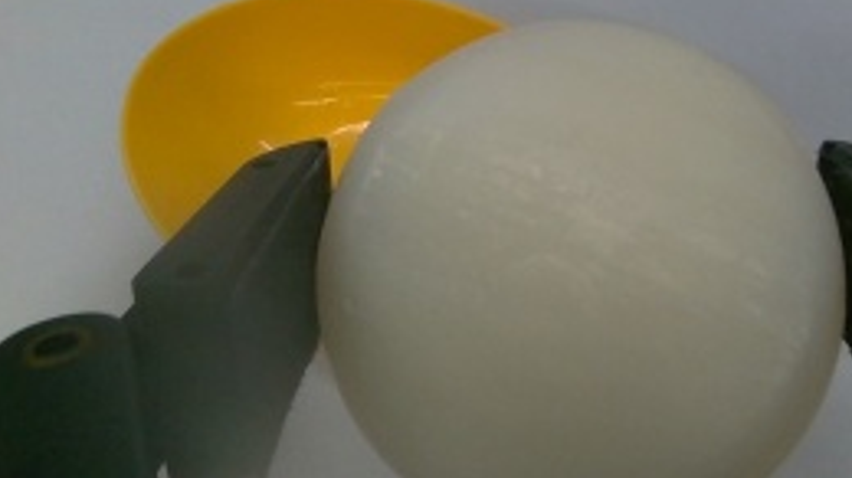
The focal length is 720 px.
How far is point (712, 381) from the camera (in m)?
0.076
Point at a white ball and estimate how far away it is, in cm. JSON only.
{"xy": [578, 276], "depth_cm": 7.7}
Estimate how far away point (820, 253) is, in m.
0.083
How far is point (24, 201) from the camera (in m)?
0.222
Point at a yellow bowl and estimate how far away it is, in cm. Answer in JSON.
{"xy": [263, 86], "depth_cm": 17.9}
